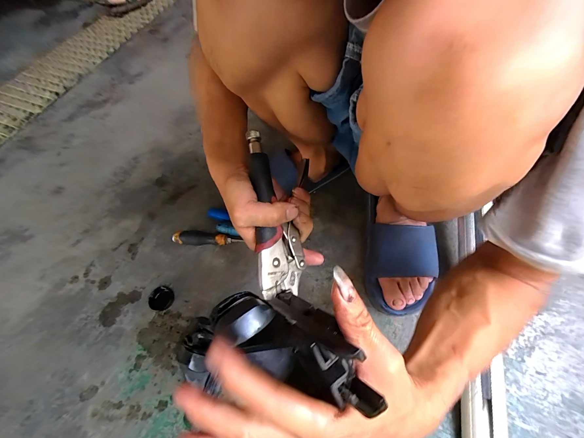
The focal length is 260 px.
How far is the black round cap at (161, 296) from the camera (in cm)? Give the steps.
Edge pixels: (148, 298), (174, 298)
True size ≈ 5.2 cm
Apparent size = 174 - 148 = 26 px
Distance from the camera = focal length × true size / apparent size = 260 × 5.2 / 26 = 52.0 cm
